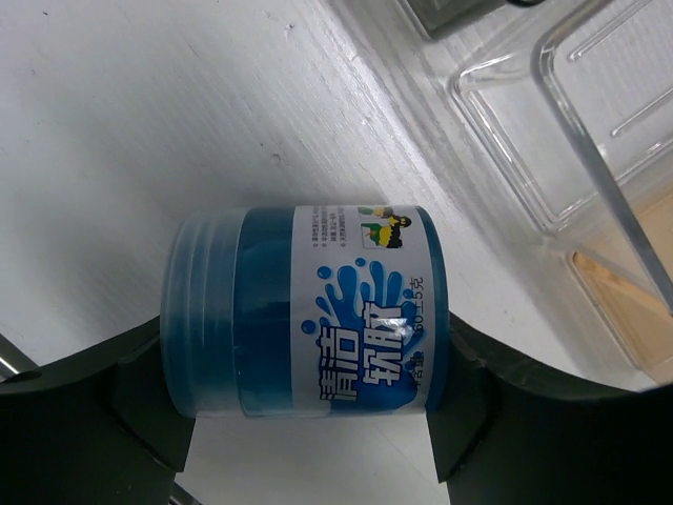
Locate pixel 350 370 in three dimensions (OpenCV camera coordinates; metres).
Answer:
(0.005, 0.026, 0.093)

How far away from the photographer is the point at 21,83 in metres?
0.137

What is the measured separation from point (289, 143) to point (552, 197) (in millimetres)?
100

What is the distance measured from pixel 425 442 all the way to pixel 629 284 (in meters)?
0.110

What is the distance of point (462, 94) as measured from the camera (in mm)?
142

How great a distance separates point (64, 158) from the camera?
0.145 m

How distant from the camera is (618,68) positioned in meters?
0.141

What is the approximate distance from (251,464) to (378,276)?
14.1 cm

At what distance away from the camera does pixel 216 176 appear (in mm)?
149

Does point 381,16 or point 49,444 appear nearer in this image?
point 49,444

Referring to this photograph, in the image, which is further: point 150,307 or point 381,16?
point 150,307

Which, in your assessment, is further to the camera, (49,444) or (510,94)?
(510,94)

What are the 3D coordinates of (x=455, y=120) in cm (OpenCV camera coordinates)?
(4.5, -4.8, 14.5)

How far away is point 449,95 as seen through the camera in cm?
14.2

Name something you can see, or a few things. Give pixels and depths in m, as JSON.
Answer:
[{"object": "small blue-white block", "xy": [317, 317], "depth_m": 0.092}, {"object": "tan tray", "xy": [632, 295], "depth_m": 0.127}]

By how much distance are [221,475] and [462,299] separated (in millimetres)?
137

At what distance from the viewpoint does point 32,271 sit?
158mm

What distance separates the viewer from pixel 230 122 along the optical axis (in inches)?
5.62
